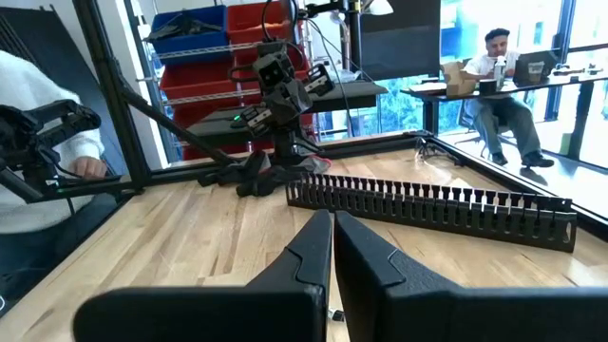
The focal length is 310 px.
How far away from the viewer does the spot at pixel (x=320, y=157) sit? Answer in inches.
29.9 in
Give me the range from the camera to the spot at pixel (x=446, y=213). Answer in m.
0.411 m
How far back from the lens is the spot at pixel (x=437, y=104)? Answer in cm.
253.4 cm
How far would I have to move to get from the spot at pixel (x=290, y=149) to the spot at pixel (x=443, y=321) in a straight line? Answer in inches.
25.8 in
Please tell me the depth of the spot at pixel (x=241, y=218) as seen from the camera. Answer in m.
0.523 m
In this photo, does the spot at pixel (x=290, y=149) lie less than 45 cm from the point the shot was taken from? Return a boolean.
false
